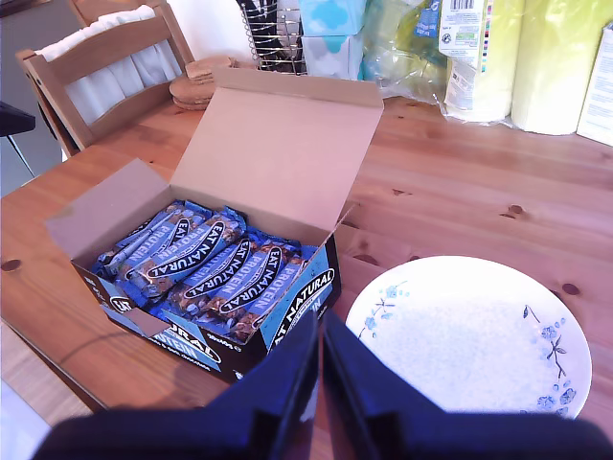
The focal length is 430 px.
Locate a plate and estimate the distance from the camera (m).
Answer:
(469, 339), 0.398 m

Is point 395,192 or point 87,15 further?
point 87,15

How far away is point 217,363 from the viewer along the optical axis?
0.40 metres

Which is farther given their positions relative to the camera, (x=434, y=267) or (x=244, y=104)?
(x=244, y=104)

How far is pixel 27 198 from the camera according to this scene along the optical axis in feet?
2.43

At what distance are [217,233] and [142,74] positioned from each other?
2.226 ft

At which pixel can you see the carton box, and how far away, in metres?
(206, 278), 0.437 metres

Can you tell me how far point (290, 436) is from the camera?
0.269 ft

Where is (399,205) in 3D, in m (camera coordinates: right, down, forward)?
(0.115, -0.035, 0.573)

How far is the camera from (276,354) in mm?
100

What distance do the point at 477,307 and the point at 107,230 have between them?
39.0 cm

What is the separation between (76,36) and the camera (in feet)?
2.80

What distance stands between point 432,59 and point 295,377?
748 millimetres

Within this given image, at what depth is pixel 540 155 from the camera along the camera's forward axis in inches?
23.90

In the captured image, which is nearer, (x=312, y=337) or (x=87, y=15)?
(x=312, y=337)

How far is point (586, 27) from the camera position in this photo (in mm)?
540

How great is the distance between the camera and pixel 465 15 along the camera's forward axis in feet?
1.92

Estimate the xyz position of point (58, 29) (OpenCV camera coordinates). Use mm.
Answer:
(-1085, -867, 1853)

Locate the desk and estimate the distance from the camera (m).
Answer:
(460, 201), 0.560 m

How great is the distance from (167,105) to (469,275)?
791 millimetres
